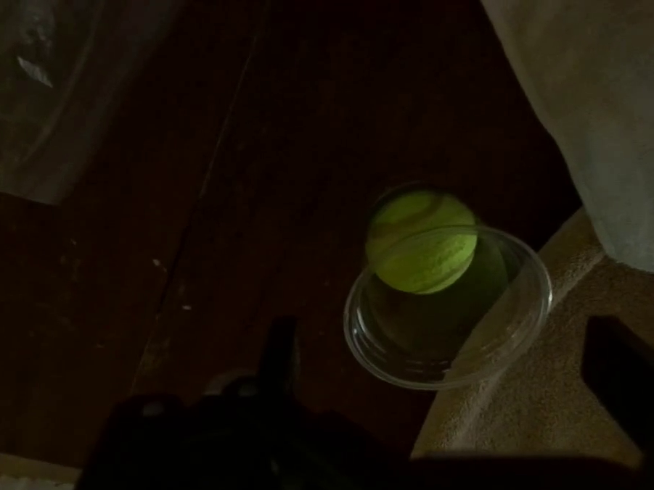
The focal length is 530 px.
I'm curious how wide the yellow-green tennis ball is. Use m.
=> 0.057
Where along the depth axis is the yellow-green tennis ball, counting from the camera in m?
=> 0.276
